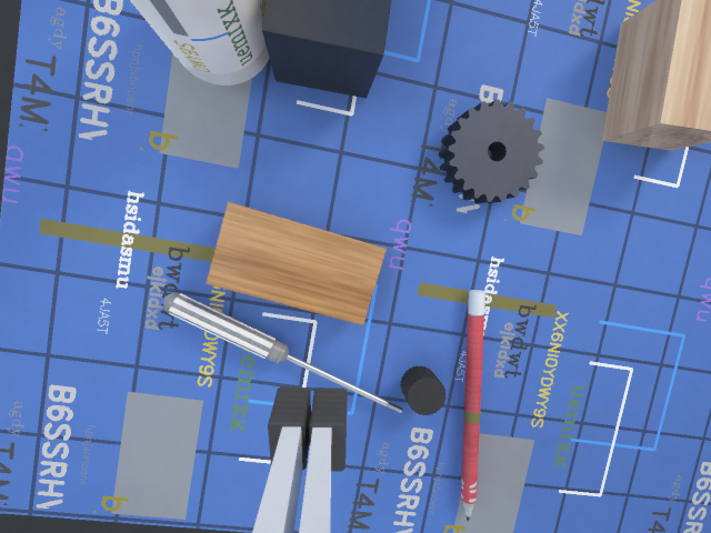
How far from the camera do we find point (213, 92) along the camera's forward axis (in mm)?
194

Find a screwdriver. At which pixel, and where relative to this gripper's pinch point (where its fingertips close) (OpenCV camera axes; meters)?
[250,339], offset (-0.042, -0.005, 0.083)

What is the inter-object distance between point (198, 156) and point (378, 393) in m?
0.17

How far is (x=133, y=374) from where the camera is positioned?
0.671 ft

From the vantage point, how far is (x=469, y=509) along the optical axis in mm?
227

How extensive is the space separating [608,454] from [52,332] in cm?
33.7

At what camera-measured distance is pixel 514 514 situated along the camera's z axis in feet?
0.79

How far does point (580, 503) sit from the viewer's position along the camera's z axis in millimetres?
244

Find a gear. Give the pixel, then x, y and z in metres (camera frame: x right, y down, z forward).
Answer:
(504, 149), at (0.079, -0.062, 0.199)

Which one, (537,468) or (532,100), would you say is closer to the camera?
(532,100)

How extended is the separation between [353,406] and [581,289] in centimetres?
15.5

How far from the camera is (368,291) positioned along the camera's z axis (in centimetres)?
19.0

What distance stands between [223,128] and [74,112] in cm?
7.2

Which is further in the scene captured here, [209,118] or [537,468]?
[537,468]

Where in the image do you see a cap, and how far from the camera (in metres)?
(422, 390), 0.205 metres

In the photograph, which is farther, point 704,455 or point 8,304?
point 704,455

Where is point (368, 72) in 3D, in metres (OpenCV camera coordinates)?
(0.006, -0.088, 0.170)

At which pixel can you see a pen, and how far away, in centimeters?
(472,399), 21.8 centimeters

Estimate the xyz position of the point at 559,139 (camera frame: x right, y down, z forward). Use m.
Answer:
(0.118, -0.073, 0.216)

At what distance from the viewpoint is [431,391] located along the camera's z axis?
0.20m

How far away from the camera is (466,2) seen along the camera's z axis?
0.666ft

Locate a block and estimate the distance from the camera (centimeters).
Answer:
(294, 264), 18.5 centimeters
